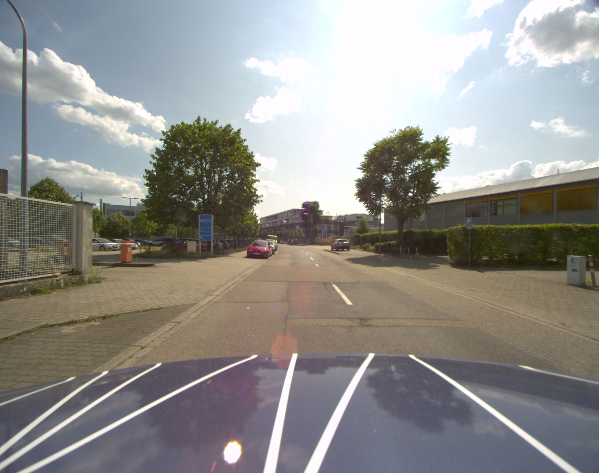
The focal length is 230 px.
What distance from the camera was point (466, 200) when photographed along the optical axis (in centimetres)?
3086

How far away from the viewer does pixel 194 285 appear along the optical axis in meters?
7.86

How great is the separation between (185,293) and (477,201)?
35945mm

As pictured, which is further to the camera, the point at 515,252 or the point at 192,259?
the point at 192,259

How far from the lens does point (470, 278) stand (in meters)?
10.3

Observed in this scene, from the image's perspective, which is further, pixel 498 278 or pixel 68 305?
pixel 498 278

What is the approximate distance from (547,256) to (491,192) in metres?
21.9

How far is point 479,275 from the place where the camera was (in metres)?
10.9

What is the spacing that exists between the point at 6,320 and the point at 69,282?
7.01 feet

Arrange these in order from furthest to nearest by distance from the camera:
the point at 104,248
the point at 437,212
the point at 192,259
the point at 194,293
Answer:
the point at 437,212
the point at 192,259
the point at 104,248
the point at 194,293

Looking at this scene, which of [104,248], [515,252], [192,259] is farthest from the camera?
[192,259]

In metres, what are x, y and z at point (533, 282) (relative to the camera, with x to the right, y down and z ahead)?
(9.19, 1.84, 9.08)

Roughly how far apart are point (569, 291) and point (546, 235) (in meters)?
6.84

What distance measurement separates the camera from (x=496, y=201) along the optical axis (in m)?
28.2

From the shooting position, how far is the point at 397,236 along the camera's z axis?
2395 cm

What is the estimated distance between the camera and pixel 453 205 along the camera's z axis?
32735 millimetres

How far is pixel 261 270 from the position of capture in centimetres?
1224

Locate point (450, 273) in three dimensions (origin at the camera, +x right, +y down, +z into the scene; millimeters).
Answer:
(7887, 1935, 12000)

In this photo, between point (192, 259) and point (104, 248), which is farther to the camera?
point (192, 259)

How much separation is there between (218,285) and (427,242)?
20.3m

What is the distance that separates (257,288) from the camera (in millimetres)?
7740

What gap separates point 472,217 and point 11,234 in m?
45.8

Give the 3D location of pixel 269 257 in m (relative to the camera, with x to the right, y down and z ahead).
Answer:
(-2.78, 1.93, 20.64)
